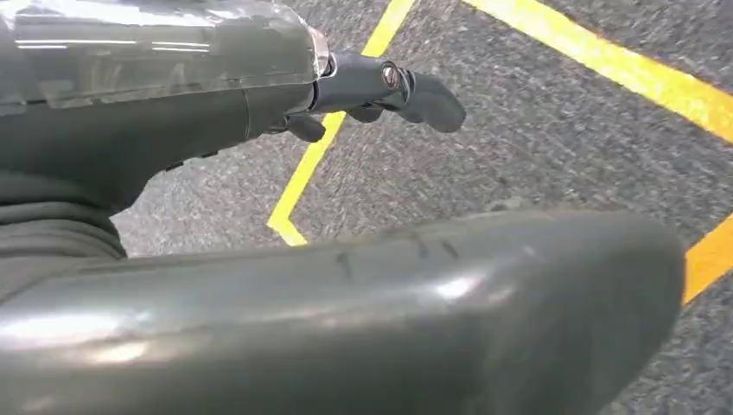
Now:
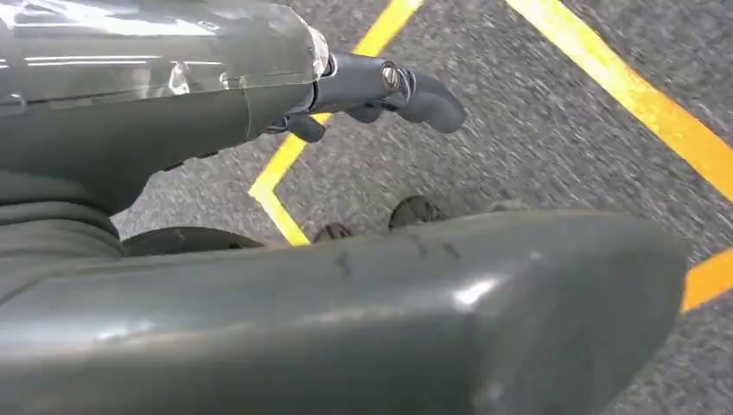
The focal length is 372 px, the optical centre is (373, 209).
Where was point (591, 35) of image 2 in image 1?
[558, 17]
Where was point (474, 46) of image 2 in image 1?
[452, 50]
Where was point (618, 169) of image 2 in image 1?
[612, 136]
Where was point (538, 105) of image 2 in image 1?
[519, 91]
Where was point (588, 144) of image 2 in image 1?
[576, 117]
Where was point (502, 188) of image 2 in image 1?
[500, 176]
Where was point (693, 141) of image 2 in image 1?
[682, 93]
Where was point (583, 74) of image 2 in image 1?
[557, 53]
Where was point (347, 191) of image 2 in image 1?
[355, 206]
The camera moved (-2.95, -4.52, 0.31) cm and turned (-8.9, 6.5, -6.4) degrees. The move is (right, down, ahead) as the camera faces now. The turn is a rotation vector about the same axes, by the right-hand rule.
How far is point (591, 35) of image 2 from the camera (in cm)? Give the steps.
In image 1: (558, 17)
Lens distortion: small
Corrected for the turn = (558, 17) rotated by (8.9, -6.5, 6.4) degrees = (546, -28)
Parallax in y = -28 − 35 = -63 px
Pixels from centre = -28 − 209 = -237 px
Depth = (focal length × move down − pixels from centre × move ahead) ÷ parallax = (372 × (-4.52) − (-237) × 0.31) ÷ (-63) = (-1681.44 − (-73.47)) ÷ (-63) = -1607.97 ÷ (-63) = 25.5 cm
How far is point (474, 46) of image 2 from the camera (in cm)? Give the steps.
In image 1: (452, 50)
Lens distortion: small
Corrected for the turn = (452, 50) rotated by (8.9, -6.5, 6.4) degrees = (435, -11)
Parallax in y = -11 − 46 = -57 px
Pixels from centre = -11 − 209 = -220 px
Depth = (focal length × move down − pixels from centre × move ahead) ÷ parallax = (372 × (-4.52) − (-220) × 0.31) ÷ (-57) = (-1681.44 − (-68.2)) ÷ (-57) = -1613.24 ÷ (-57) = 28.3 cm
